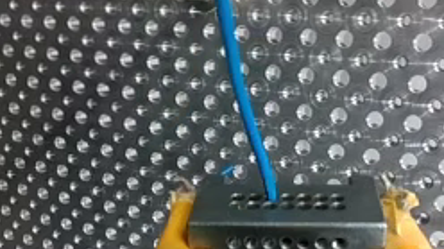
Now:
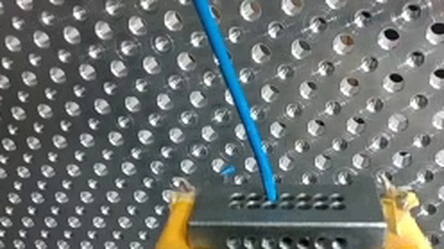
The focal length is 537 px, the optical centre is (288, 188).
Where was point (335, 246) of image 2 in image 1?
moved
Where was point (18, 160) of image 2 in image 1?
out of view
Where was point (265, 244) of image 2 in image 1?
moved
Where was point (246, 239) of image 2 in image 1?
moved
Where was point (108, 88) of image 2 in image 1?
out of view
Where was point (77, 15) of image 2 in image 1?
out of view
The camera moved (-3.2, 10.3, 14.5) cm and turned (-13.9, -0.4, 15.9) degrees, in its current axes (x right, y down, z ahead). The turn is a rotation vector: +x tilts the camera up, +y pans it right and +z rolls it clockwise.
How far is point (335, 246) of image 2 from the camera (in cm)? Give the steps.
In image 1: it moved, so can't triangulate
Depth by eye ≈ 11.7 cm
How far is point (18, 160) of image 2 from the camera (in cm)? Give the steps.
In image 1: out of view, so can't triangulate
Depth by eye ≈ 34.5 cm
